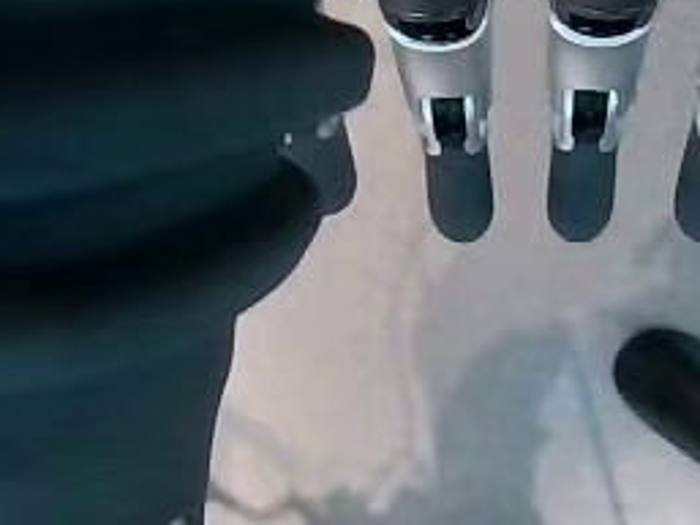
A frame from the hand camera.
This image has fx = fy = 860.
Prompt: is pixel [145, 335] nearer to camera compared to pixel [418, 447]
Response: yes

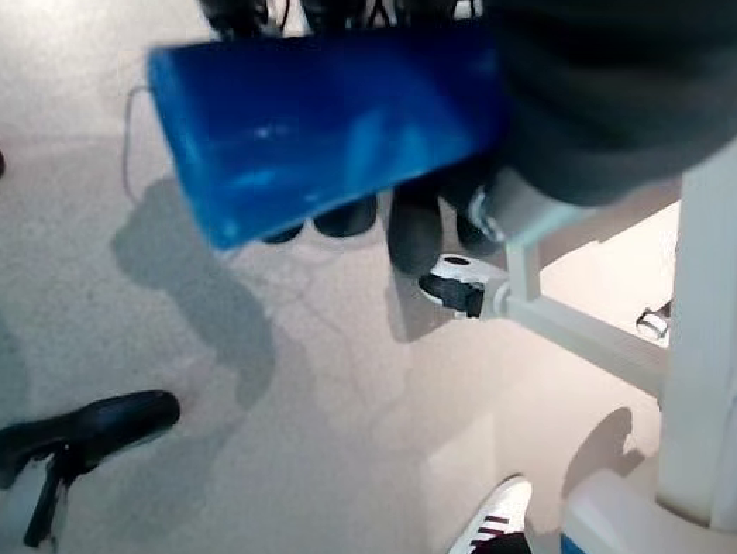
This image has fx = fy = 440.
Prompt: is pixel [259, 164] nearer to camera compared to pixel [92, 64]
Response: yes

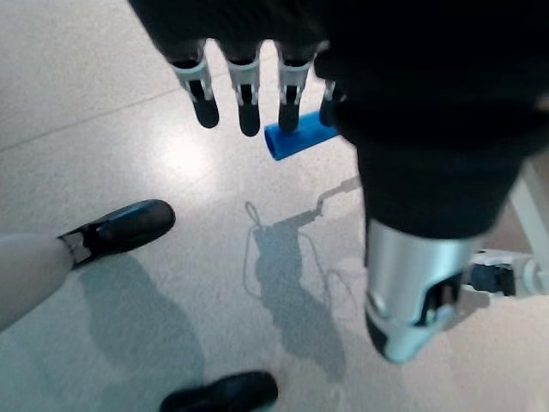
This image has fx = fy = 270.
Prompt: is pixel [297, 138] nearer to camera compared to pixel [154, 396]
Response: yes

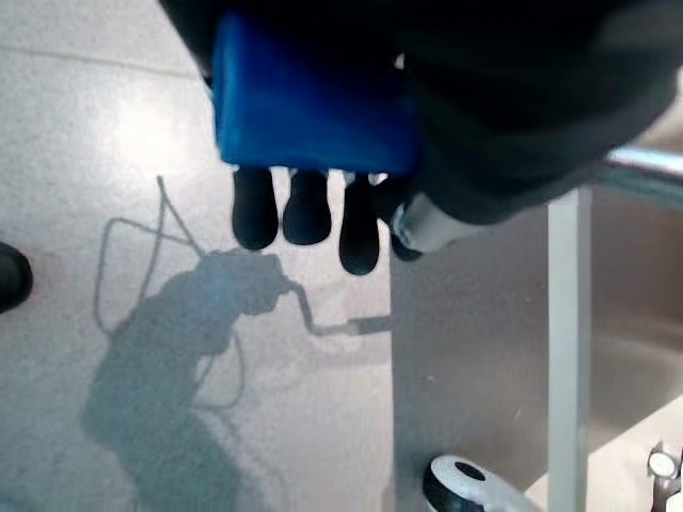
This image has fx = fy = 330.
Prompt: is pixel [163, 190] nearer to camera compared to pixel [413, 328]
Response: yes

